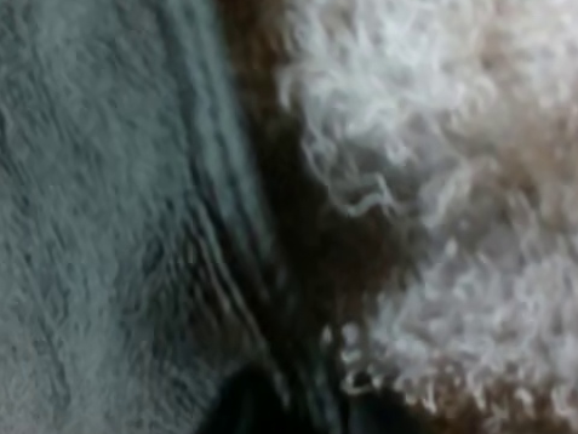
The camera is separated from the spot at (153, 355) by 13.6 centimeters.
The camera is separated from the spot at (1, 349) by 15.5 centimeters.
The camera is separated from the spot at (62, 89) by 12.1 centimeters.
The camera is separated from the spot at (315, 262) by 11.9 centimeters.
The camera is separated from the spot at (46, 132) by 12.5 centimeters.
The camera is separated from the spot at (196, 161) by 11.6 centimeters.
